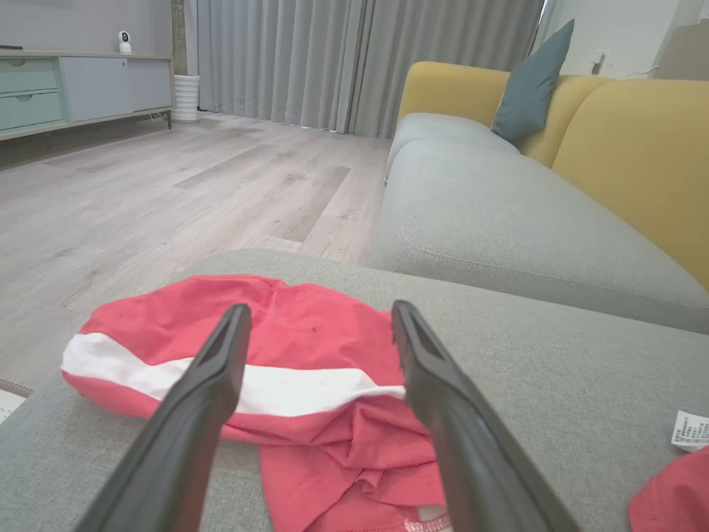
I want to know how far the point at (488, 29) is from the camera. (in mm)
The camera is 3141 mm from the point at (488, 29).
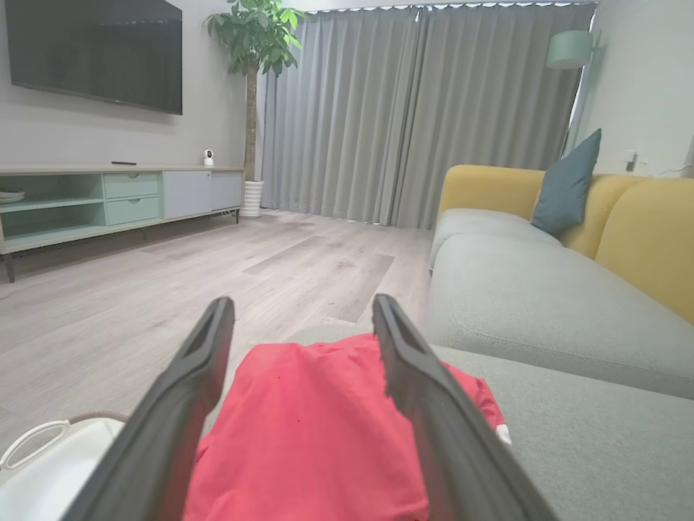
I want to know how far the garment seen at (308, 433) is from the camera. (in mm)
The camera is 273 mm from the garment seen at (308, 433).
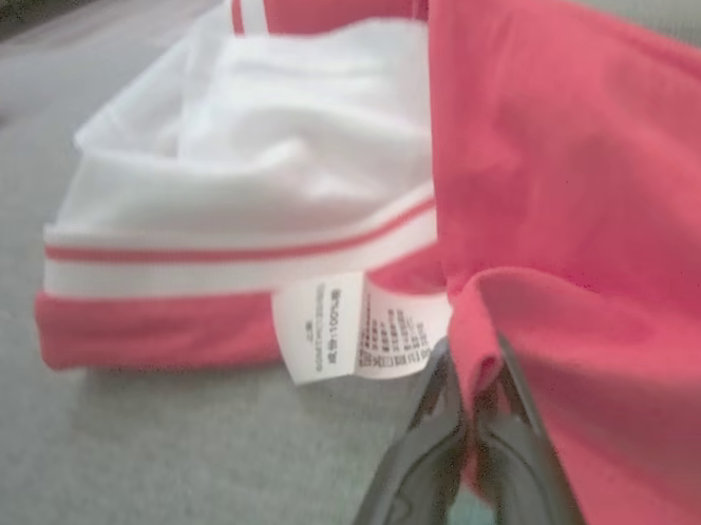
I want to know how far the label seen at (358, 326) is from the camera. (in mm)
The camera is 127 mm from the label seen at (358, 326).
